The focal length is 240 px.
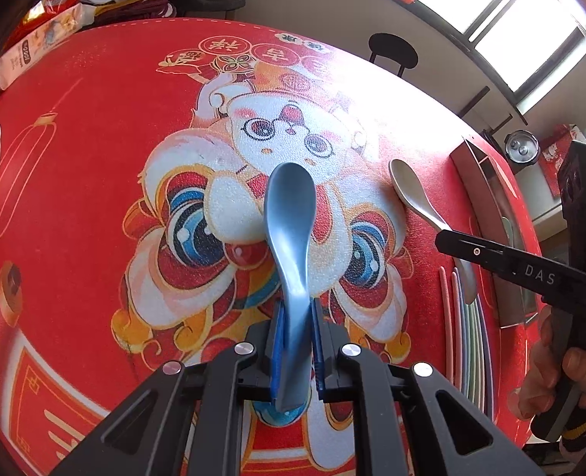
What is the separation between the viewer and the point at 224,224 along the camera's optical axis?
0.141m

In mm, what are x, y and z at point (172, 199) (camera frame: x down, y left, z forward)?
(-24, 77, 136)

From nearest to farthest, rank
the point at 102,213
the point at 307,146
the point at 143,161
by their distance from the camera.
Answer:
the point at 102,213
the point at 143,161
the point at 307,146

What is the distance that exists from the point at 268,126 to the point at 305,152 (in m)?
0.040

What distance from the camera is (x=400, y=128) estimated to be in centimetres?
26.7

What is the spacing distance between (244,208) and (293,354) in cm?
9.3

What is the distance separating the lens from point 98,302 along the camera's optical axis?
9.7cm

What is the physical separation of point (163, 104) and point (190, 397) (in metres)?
0.217

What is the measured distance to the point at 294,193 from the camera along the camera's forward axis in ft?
0.470

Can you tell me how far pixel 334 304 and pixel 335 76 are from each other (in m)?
0.299

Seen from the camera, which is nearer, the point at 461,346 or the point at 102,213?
the point at 102,213

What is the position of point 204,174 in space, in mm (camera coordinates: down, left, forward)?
(-44, 61, 150)

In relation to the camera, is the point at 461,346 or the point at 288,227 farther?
the point at 461,346

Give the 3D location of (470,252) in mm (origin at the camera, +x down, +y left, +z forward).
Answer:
(9, -121, 128)

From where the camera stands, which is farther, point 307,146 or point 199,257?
point 307,146

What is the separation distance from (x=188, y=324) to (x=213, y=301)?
20 millimetres

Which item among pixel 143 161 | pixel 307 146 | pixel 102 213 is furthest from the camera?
pixel 307 146

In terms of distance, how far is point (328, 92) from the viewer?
0.244 m

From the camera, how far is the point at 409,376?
62 millimetres

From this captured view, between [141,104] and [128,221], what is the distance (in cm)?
12.1

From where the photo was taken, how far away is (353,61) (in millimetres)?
329

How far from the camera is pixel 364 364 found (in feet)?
0.217

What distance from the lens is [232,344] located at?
115mm
